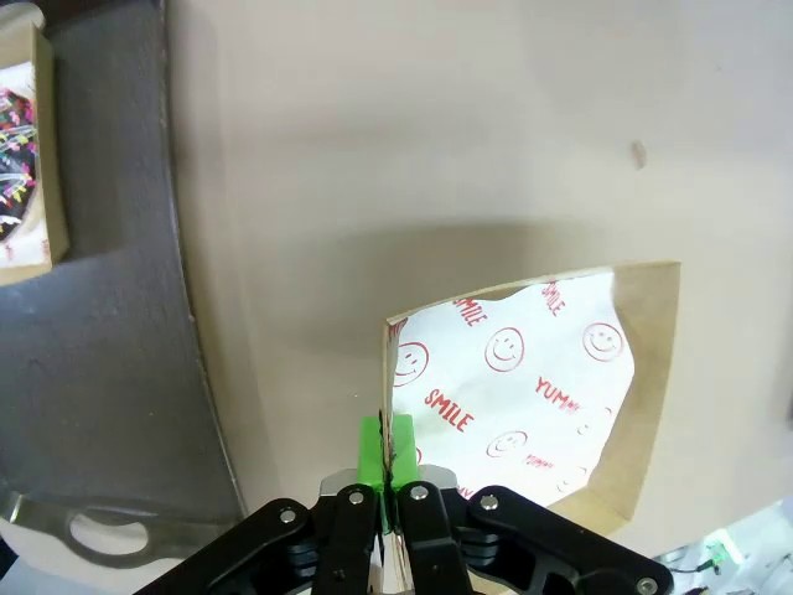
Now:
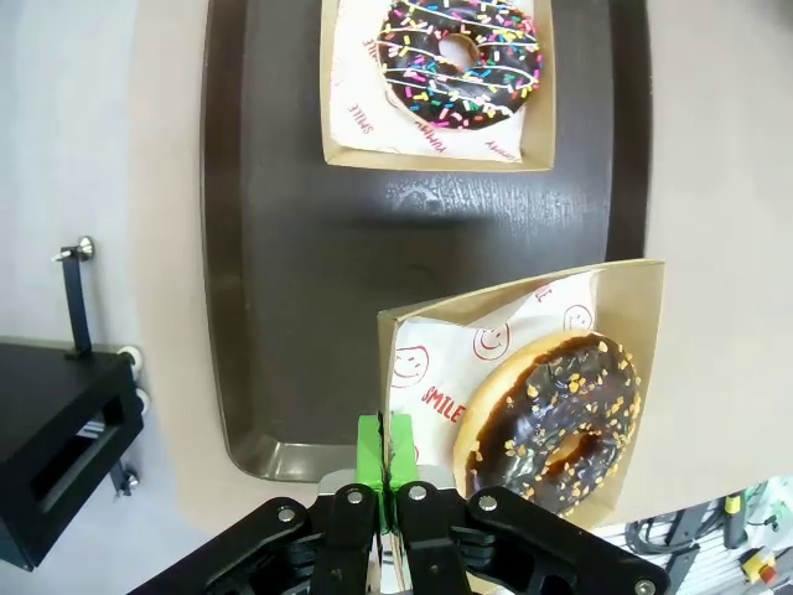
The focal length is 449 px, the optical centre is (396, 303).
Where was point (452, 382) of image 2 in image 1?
moved
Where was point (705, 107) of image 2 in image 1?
[329, 94]
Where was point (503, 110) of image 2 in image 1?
[7, 222]
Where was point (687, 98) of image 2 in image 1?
[289, 93]
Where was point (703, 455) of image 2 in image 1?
hidden
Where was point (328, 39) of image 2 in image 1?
out of view
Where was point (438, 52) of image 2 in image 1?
out of view
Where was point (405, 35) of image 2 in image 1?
out of view
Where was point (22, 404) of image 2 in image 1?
out of view
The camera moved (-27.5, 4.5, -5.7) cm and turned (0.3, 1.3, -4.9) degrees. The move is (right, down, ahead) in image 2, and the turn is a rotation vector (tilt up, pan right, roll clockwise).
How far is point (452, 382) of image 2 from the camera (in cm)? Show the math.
In image 1: it moved, so can't triangulate
Estimated depth: about 15.2 cm
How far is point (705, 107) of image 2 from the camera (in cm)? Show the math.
In image 1: (329, 94)
Lens distortion: too large to triangulate
Estimated depth: about 27.1 cm
